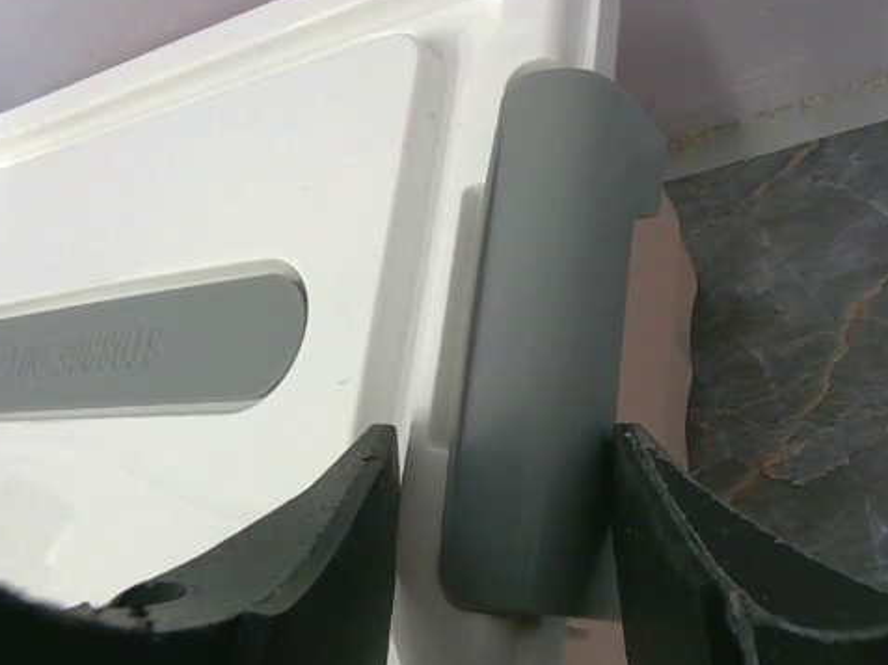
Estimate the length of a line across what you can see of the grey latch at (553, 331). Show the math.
Physical span: about 9.9 cm
Edges: (525, 612), (580, 71)
Span in pixels = sqrt((580 - 525)^2 + (612 - 71)^2) = 544 px
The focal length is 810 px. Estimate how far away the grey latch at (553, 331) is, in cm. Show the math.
Depth = focal length * physical span / span in pixels = 810 * 9.9 / 544 = 14.7 cm
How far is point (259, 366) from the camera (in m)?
0.181
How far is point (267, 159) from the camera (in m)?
0.205
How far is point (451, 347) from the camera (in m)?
0.152
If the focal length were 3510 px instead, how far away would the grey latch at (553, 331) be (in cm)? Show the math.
Depth = focal length * physical span / span in pixels = 3510 * 9.9 / 544 = 63.9 cm
